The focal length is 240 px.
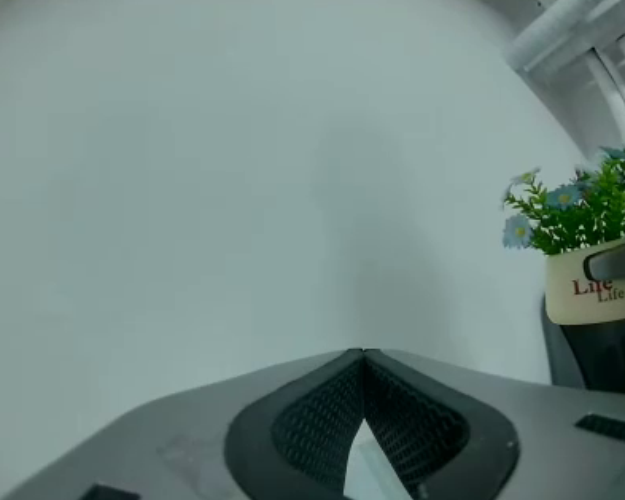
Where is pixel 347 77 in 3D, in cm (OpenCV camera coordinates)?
(7.3, -42.7, 50.5)

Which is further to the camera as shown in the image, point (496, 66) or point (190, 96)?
point (496, 66)

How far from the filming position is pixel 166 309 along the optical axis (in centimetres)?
39.6

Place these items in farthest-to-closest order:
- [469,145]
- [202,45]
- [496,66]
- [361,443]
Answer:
[496,66] > [469,145] > [202,45] > [361,443]

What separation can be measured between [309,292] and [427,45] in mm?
844

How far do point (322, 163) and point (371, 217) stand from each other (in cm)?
15.0

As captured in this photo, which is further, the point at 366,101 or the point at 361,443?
the point at 366,101

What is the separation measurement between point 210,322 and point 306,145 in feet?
1.243

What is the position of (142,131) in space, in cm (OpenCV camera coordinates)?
(-35.8, -23.3, 42.2)

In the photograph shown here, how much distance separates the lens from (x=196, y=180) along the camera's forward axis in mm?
429

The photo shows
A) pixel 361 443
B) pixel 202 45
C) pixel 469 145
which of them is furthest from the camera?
pixel 469 145

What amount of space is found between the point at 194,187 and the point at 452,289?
572mm

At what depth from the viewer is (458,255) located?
49.0 centimetres

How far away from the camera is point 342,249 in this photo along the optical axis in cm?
45.4

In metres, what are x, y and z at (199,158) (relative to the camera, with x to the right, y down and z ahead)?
(-0.222, -0.171, 0.435)

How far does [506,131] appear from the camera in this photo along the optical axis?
0.577 m

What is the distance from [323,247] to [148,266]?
0.318 meters

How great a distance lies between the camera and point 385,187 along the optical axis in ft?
1.584

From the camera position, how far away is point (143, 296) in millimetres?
392

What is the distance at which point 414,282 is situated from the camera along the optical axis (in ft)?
1.532

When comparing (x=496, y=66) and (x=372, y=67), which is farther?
(x=496, y=66)

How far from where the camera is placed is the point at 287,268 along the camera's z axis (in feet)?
1.427

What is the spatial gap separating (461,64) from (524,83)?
1.356 feet
